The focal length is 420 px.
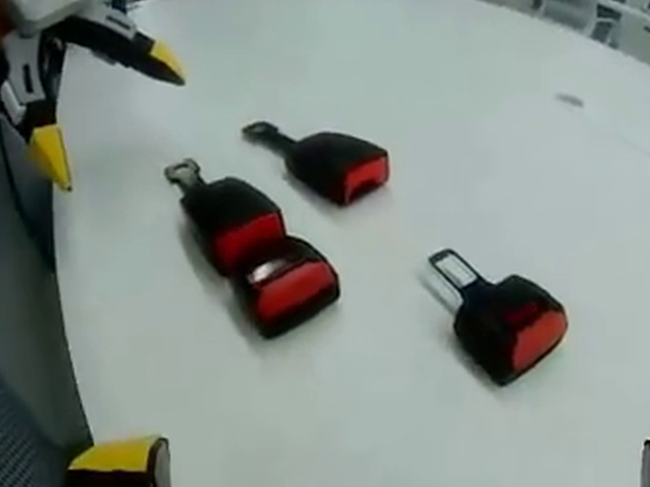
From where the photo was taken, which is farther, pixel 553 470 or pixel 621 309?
pixel 621 309

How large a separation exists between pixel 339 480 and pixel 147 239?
0.722 ft

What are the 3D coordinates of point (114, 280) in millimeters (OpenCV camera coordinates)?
(-149, 23, 265)

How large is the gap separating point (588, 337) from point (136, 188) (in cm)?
37.8

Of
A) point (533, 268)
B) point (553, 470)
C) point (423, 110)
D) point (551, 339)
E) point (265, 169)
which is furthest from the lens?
point (423, 110)

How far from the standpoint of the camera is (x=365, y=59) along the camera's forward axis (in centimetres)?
57.5

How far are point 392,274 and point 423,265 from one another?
0.079 feet

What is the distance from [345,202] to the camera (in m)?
0.31

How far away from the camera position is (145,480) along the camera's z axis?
8.2 cm

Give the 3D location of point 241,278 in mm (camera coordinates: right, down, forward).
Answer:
(-46, 19, 225)

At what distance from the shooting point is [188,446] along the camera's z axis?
7.04 inches

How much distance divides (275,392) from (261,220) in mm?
103

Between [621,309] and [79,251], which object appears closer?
[621,309]

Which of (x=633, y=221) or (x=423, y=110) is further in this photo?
(x=423, y=110)

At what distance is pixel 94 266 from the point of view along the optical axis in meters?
0.28

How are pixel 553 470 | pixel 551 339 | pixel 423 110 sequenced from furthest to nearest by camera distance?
pixel 423 110 > pixel 551 339 > pixel 553 470

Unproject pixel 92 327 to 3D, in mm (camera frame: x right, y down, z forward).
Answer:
(-151, 50, 234)

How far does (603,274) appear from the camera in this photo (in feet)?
0.87

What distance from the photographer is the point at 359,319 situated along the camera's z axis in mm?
238

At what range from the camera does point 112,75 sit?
61.2 cm

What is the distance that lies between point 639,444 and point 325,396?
0.586 feet

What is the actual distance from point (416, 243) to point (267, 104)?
27.0 centimetres

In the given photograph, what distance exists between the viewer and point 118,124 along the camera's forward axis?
0.45 metres
